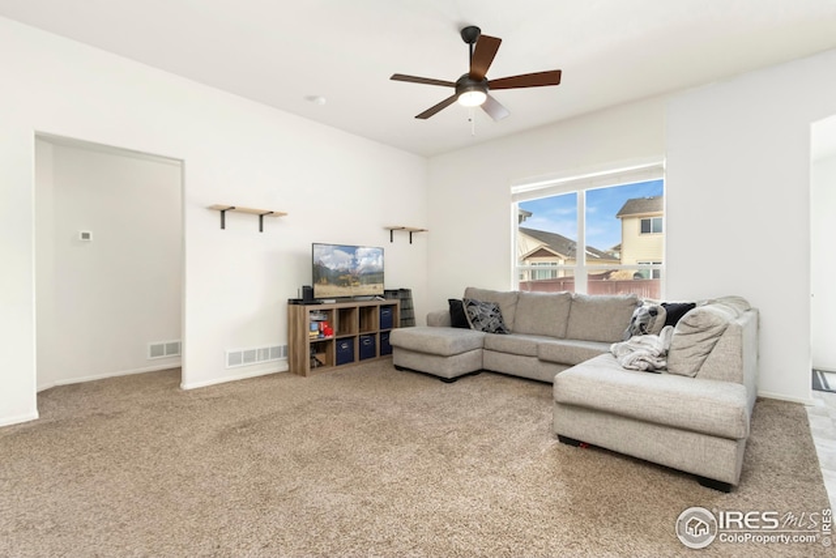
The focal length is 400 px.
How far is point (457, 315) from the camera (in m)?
4.668
